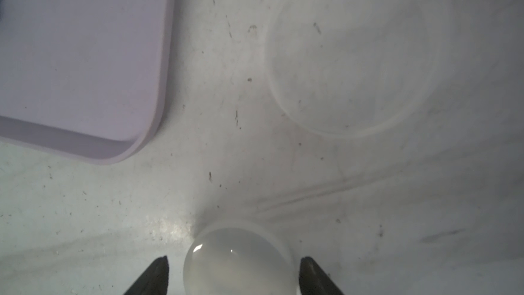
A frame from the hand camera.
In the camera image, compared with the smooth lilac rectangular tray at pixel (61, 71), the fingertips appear lower.
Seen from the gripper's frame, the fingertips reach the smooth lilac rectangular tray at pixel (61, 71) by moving 0.10 m to the left, 0.08 m up and 0.06 m forward.
